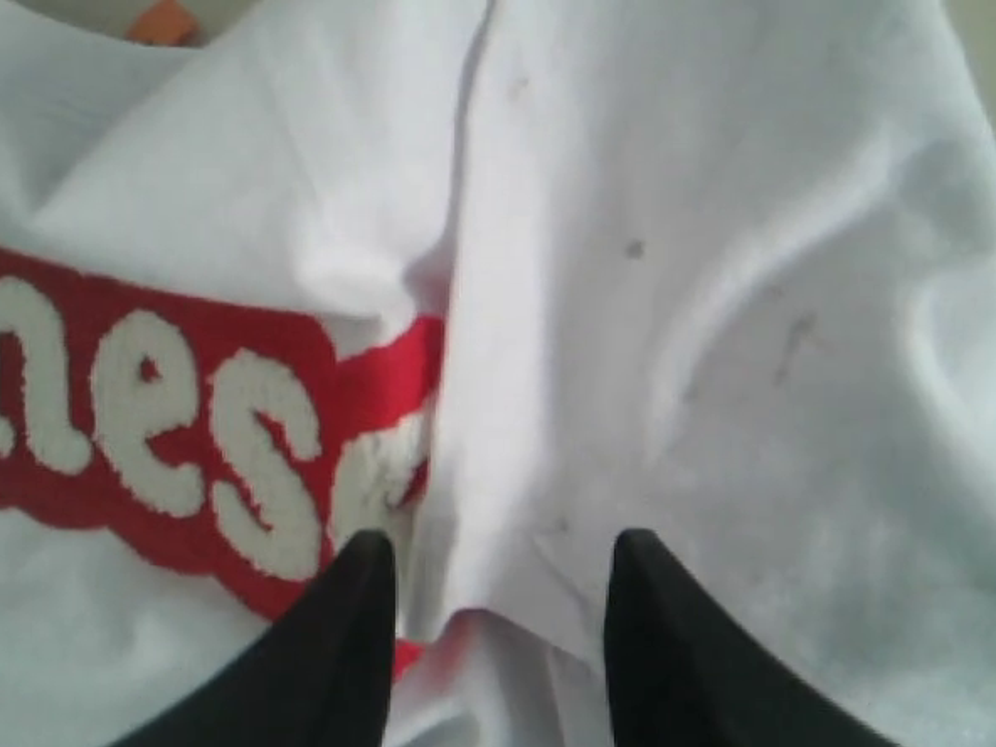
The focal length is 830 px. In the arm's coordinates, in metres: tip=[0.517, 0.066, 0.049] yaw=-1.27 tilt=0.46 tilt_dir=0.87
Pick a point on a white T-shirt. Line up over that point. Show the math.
White T-shirt: at (687, 251)
Spot straight below the gripper: (554, 542)
Offset right in the image ≈ 0.024 m
Offset up in the image ≈ 0.054 m
Image right, in the arm's axes = (cos(yaw), sin(yaw)) = (cos(-1.27), sin(-1.27)) = (0.296, -0.955)
Image up, in the arm's axes = (-sin(yaw), cos(yaw)) = (0.955, 0.296)
Move = offset right * image right + offset up * image up = 0.024 * (0.296, -0.955) + 0.054 * (0.955, 0.296) = (0.059, -0.007) m
New position = tip + move = (0.517, 0.066) + (0.059, -0.007) = (0.576, 0.059) m
Length of the move = sqrt(0.059^2 + (-0.007)^2) = 0.059 m
Lined up before the move (within 0.02 m)? 0.059 >= 0.02, so no
